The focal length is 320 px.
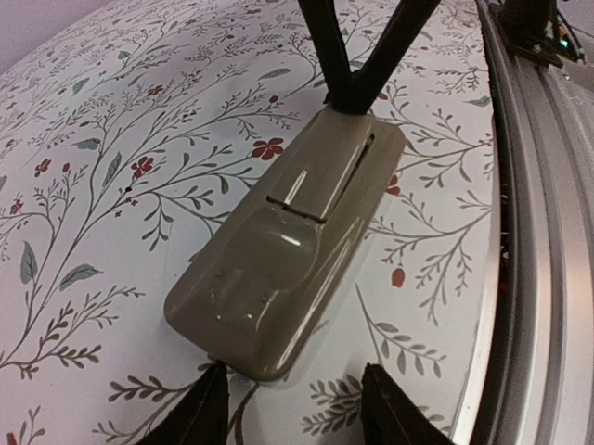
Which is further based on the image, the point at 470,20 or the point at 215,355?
the point at 470,20

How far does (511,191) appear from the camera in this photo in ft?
0.49

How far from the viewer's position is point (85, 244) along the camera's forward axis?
137 mm

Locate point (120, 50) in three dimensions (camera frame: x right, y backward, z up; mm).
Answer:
(-198, -287, 191)

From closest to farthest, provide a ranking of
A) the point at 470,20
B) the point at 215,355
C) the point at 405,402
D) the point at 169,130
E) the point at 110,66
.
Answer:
the point at 405,402, the point at 215,355, the point at 169,130, the point at 110,66, the point at 470,20

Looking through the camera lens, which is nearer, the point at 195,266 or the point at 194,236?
the point at 195,266

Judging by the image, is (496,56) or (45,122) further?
(496,56)

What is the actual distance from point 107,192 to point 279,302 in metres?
0.13

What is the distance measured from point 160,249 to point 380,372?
0.342 feet

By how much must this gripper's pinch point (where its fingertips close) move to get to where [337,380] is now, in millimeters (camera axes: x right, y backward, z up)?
(14, -6, -4)

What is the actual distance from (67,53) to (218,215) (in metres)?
0.41

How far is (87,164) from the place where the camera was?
0.17m

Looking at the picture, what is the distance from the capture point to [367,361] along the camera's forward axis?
4.03 inches

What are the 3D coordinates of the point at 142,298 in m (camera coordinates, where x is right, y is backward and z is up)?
(-0.064, -0.120, -0.034)

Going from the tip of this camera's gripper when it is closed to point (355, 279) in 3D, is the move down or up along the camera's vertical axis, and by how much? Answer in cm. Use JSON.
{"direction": "up", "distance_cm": 2.8}

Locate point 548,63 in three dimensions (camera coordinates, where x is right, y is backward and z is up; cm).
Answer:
(26.5, -23.0, 16.2)

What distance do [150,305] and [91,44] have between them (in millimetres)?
403

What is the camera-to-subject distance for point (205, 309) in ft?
0.30

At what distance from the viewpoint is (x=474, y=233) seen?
130mm

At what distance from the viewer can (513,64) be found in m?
0.23

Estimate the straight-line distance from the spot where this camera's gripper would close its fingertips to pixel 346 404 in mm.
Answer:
21

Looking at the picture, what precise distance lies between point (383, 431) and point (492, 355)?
68 millimetres

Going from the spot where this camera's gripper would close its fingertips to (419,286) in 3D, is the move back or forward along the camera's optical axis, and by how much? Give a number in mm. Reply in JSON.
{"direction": "forward", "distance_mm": 24}

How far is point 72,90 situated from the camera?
24.3 centimetres

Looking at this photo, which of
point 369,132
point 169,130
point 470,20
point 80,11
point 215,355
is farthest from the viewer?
point 80,11

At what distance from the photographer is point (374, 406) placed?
0.08 meters

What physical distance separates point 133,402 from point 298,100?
185 millimetres
